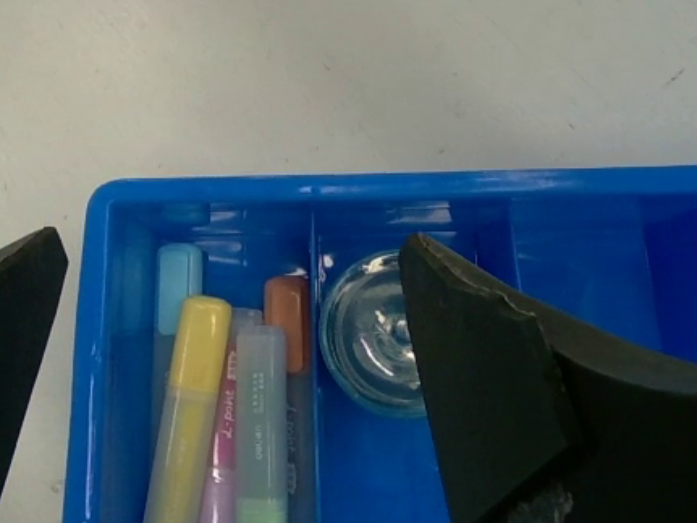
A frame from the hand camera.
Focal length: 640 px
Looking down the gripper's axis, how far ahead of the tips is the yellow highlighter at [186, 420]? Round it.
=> 1 cm
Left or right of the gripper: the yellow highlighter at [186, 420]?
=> left
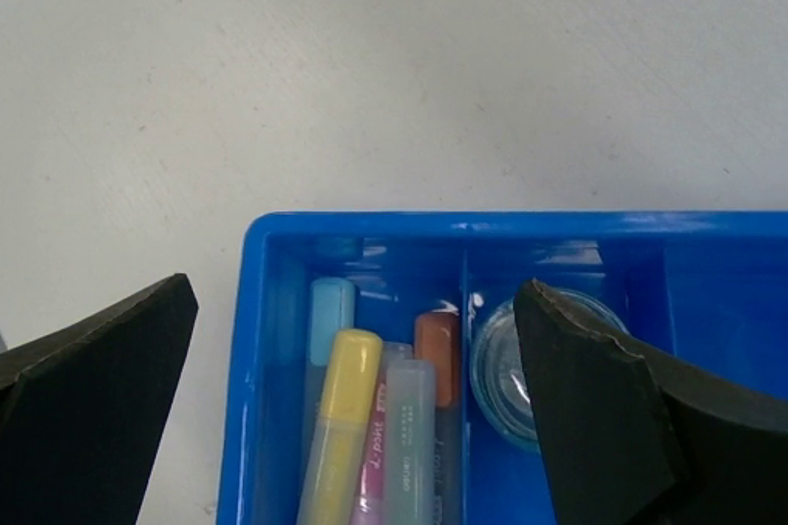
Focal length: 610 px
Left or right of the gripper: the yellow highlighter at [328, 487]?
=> left
